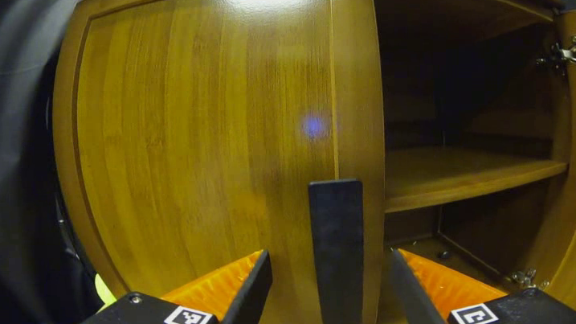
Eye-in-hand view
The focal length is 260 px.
<question>For this image, determine the depth of the spot at (252, 100). Roughly is fine. Say it as you would aloud.</question>
<answer>One hundred fifty-two millimetres</answer>
<question>For this image, determine the depth of the spot at (515, 117). Roughly is fine. Say it as you would aloud.</question>
<answer>Two hundred eighty millimetres</answer>
<question>For this image, determine the depth of the spot at (189, 44). Roughly is fine. Say it as you would aloud.</question>
<answer>One hundred forty-six millimetres</answer>
<question>For this image, determine the depth of the spot at (440, 256). Roughly is fine. Say it as you would aloud.</question>
<answer>Four hundred seventy-one millimetres</answer>
<question>For this image, determine the depth of the spot at (231, 17). Roughly is fine. Say it as you would aloud.</question>
<answer>One hundred forty-two millimetres</answer>
<question>For this image, determine the depth of the spot at (427, 211). Roughly is fine. Say it as you would aloud.</question>
<answer>Five hundred seventy-three millimetres</answer>
<question>Give the 3D distance separating the spot at (231, 17) and the spot at (252, 100). Roughly is fine. Say it as you would aloud.</question>
<answer>Sixty-seven millimetres</answer>
